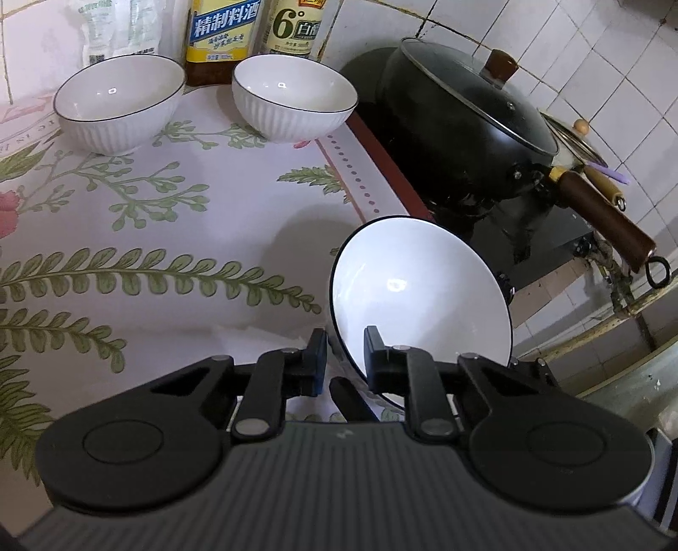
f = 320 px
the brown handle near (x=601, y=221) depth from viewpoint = 21.2 cm
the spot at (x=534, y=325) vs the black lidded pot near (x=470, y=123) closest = the black lidded pot near (x=470, y=123)
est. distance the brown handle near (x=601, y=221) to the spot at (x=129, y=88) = 45.2 cm
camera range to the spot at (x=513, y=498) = 3.7 cm
